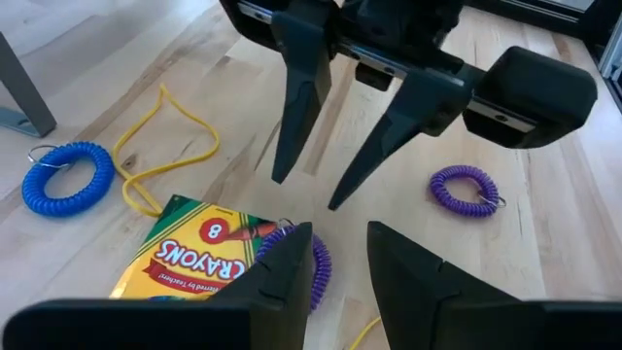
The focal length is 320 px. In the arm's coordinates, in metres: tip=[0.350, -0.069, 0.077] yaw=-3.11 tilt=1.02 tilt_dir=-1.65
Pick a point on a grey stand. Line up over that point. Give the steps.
Grey stand: at (33, 122)
Spot straight below the gripper: (303, 307)
Gap right in the image ≈ -0.190 m
Gap up in the image ≈ 0.107 m
Image right, in the arm's axes = (cos(yaw), sin(yaw)) = (cos(-3.11), sin(-3.11)) = (-1.000, -0.032)
Image up, in the arm's axes = (-sin(yaw), cos(yaw)) = (0.032, -1.000)
Move = gap right · image right + gap up · image up = -0.190 · (-1.000, -0.032) + 0.107 · (0.032, -1.000) = (0.193, -0.101) m
Goal = tip + move = (0.350, -0.069) + (0.193, -0.101) = (0.543, -0.170) m
Length of the move = √(0.193² + (-0.101)²) = 0.218 m
Already lined up (within 0.02 m)? 0.218 ≥ 0.02, so no
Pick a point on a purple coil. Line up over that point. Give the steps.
Purple coil: at (459, 171)
Spot straight below the gripper: (303, 307)
Gap right in the image ≈ 0.128 m
Gap up in the image ≈ 0.112 m
Image right, in the arm's axes = (cos(yaw), sin(yaw)) = (cos(-3.11), sin(-3.11)) = (-1.000, -0.032)
Image up, in the arm's axes = (-sin(yaw), cos(yaw)) = (0.032, -1.000)
Move = gap right · image right + gap up · image up = 0.128 · (-1.000, -0.032) + 0.112 · (0.032, -1.000) = (-0.124, -0.116) m
Goal = tip + move = (0.350, -0.069) + (-0.124, -0.116) = (0.226, -0.185) m
Length of the move = √((-0.124)² + (-0.116)²) = 0.170 m
Already lined up (within 0.02 m)? 0.170 ≥ 0.02, so no
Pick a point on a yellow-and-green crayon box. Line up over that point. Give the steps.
Yellow-and-green crayon box: at (197, 251)
Spot straight below the gripper: (303, 307)
Gap right in the image ≈ -0.064 m
Gap up in the image ≈ 0.025 m
Image right, in the arm's axes = (cos(yaw), sin(yaw)) = (cos(-3.11), sin(-3.11)) = (-1.000, -0.032)
Image up, in the arm's axes = (-sin(yaw), cos(yaw)) = (0.032, -1.000)
Move = gap right · image right + gap up · image up = -0.064 · (-1.000, -0.032) + 0.025 · (0.032, -1.000) = (0.065, -0.023) m
Goal = tip + move = (0.350, -0.069) + (0.065, -0.023) = (0.415, -0.092) m
Length of the move = √(0.065² + (-0.023)²) = 0.069 m
Already lined up (within 0.02 m)? 0.069 ≥ 0.02, so no
